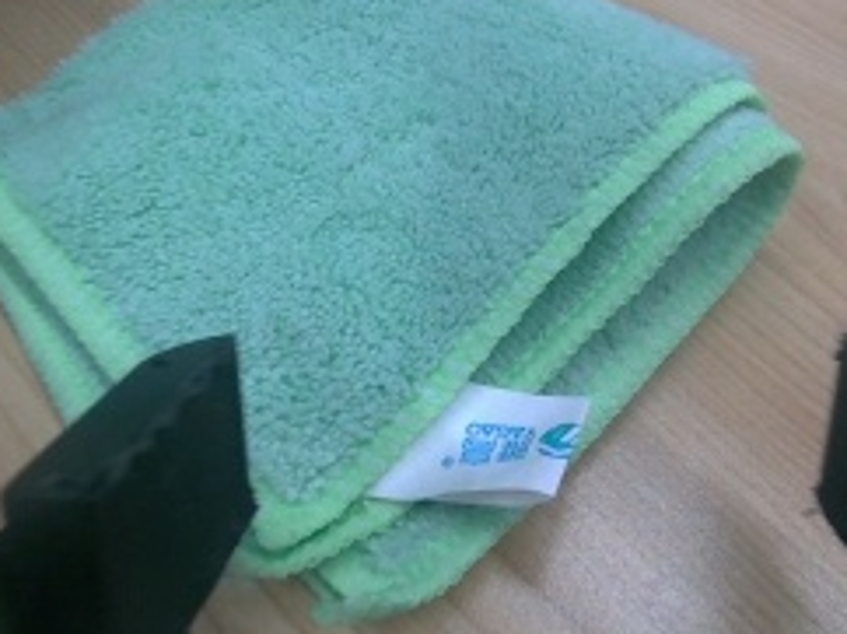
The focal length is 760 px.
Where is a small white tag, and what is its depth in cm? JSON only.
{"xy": [491, 453], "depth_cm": 11.5}
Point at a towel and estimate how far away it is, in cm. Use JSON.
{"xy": [383, 162], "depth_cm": 14.1}
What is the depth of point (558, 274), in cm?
12.2
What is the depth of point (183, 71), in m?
0.153
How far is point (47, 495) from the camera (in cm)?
6.0
